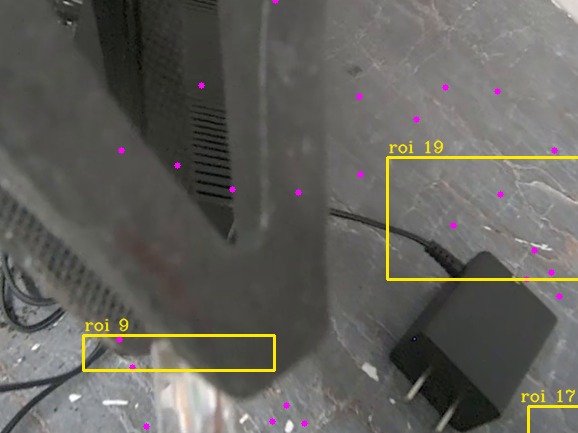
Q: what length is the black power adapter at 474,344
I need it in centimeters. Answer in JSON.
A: {"result_cm": 5.4}
